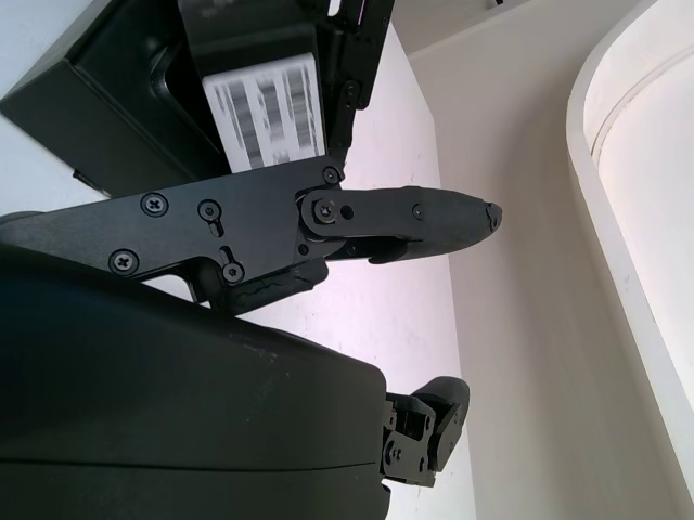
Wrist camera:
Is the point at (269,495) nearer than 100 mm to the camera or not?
yes
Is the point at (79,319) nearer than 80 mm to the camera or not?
yes
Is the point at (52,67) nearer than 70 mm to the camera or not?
no
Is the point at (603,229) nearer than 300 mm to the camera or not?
no
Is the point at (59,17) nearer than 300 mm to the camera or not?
yes
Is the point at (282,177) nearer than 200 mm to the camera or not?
yes
